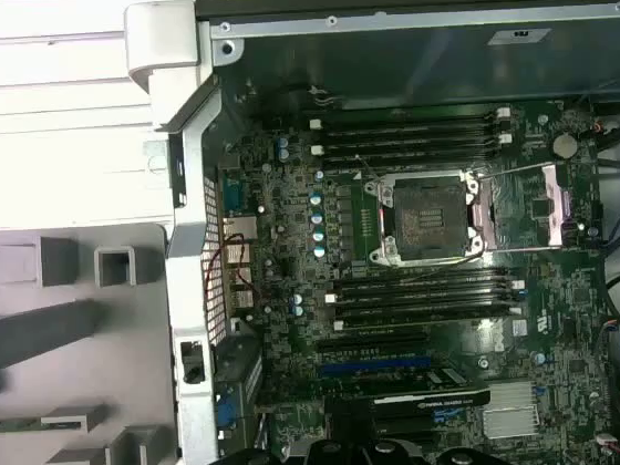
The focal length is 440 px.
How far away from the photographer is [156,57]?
208 millimetres

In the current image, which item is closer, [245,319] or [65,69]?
[245,319]

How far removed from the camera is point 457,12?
209mm

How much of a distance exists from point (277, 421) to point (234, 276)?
0.124m

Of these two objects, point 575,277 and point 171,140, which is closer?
point 171,140

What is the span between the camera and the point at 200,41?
210 millimetres

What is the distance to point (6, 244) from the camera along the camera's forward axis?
1.207 feet

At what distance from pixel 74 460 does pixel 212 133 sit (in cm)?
28.8

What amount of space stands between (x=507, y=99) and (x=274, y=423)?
0.326m

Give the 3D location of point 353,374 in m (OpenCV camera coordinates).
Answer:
(0.034, 0.110, 0.333)

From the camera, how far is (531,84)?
12.83 inches

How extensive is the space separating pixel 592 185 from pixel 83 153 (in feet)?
1.401

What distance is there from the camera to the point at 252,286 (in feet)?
1.128

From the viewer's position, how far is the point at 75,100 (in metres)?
0.379

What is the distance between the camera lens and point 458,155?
1.162 feet

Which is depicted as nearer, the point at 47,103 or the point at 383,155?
the point at 383,155

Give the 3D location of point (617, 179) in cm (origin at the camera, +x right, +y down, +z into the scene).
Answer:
(26.6, -4.6, 36.9)

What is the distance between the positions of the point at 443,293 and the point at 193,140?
0.231m

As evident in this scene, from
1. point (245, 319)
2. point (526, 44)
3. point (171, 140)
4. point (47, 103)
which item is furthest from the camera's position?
point (47, 103)

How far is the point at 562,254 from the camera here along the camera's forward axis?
35.3 cm

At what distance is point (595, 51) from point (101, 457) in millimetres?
467

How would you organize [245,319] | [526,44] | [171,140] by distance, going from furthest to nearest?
1. [245,319]
2. [526,44]
3. [171,140]

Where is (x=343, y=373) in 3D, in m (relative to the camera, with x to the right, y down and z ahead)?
(0.027, 0.111, 0.340)
